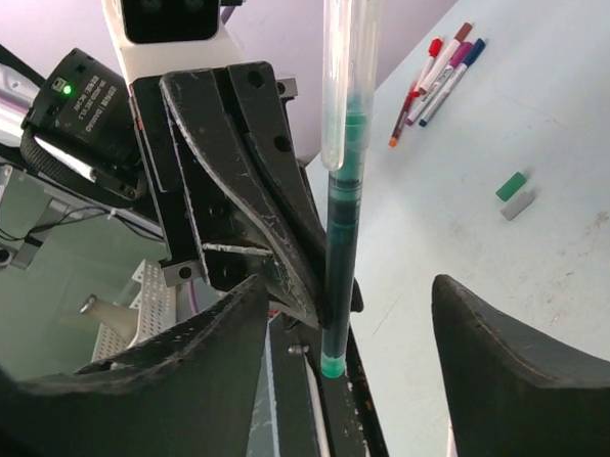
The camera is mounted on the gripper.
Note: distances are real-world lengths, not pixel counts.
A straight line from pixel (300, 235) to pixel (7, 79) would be 0.388 m long.
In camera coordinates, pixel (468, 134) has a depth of 0.509 m.
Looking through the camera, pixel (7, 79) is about 0.421 m away.
